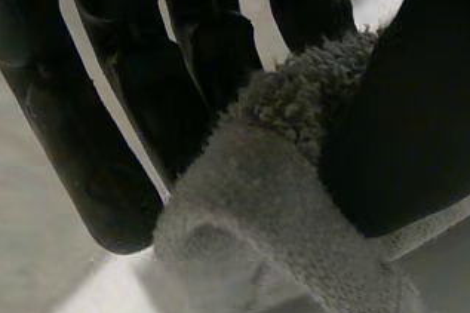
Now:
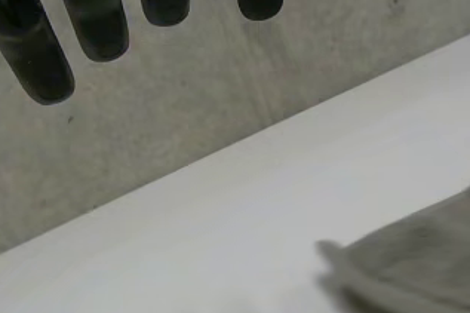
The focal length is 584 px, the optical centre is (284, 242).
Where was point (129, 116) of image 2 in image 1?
[35, 217]
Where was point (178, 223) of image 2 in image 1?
out of view
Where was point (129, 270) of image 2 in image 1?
out of view
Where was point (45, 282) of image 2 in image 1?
out of view
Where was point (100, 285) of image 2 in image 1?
out of view
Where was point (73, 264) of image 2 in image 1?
out of view
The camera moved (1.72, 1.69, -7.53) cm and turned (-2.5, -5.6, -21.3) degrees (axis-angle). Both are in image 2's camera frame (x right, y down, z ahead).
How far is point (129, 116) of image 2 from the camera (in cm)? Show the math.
In image 1: (35, 217)
Lens distortion: small
With the camera's turn undone = (35, 217) rotated by (2.5, 5.6, 21.3) degrees = (127, 117)
Shift in x = 127 − 129 = -2 px, too small to triangulate
Estimated depth ≈ 64.7 cm
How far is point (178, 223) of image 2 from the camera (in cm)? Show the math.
In image 1: out of view, so can't triangulate
Estimated depth ≈ 50.6 cm
